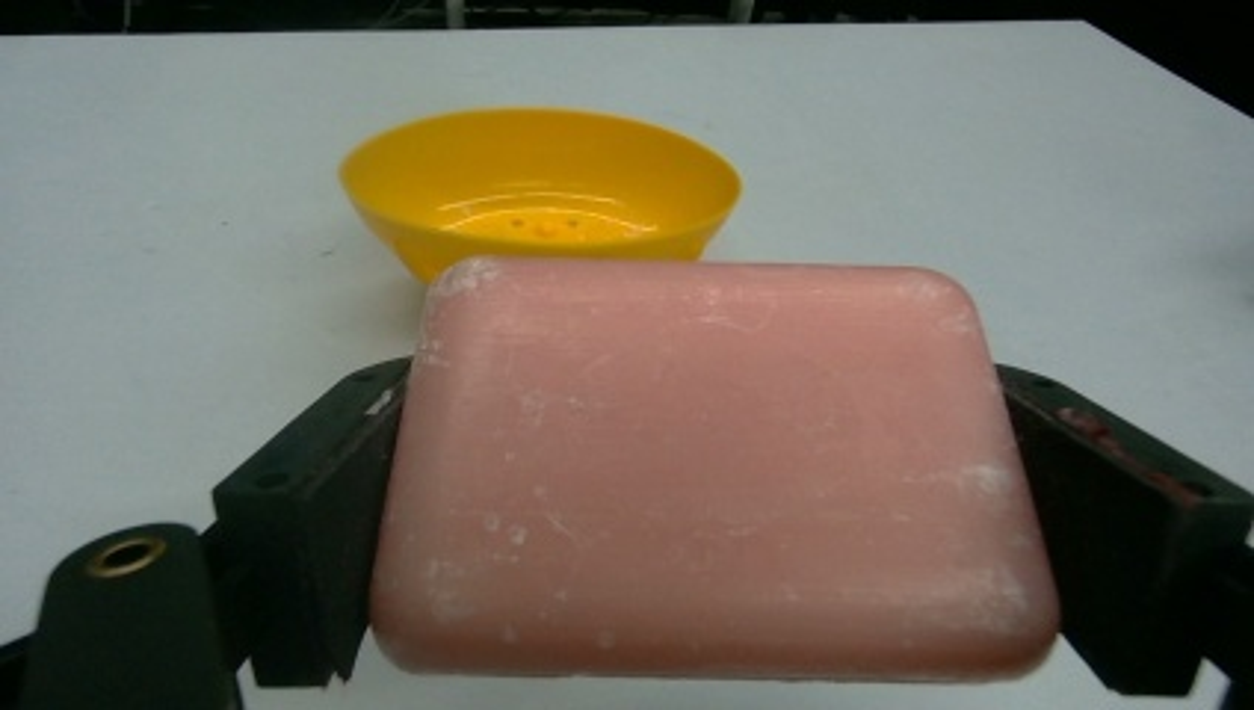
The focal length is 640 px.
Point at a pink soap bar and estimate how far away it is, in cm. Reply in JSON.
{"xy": [711, 495], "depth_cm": 7.2}
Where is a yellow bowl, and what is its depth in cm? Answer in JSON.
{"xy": [495, 181], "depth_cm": 23.7}
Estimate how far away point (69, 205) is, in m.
0.247
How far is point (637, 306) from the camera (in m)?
0.083
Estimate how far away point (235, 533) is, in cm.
6.2
